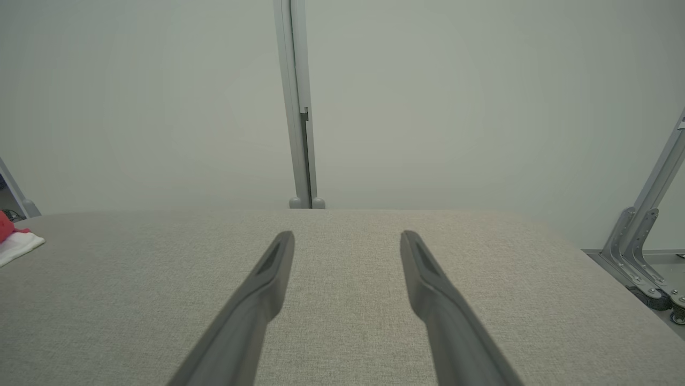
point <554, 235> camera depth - 42.3 cm.
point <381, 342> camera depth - 24.3 cm.
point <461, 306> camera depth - 7.3 cm.
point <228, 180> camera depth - 81.5 cm.
